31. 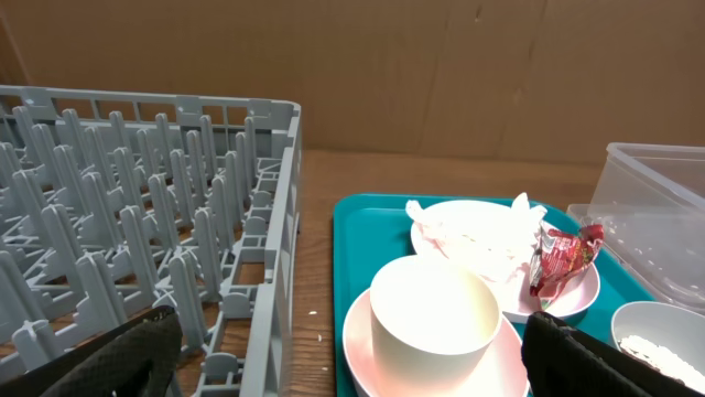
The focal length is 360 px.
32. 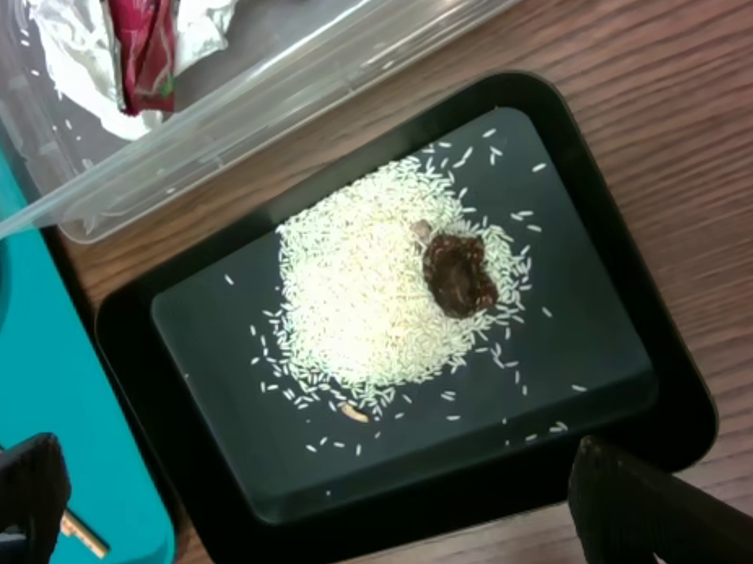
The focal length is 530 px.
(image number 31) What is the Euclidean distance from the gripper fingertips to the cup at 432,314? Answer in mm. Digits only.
134
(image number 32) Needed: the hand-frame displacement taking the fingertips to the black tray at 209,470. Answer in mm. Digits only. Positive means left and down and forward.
(+69, +182, +179)
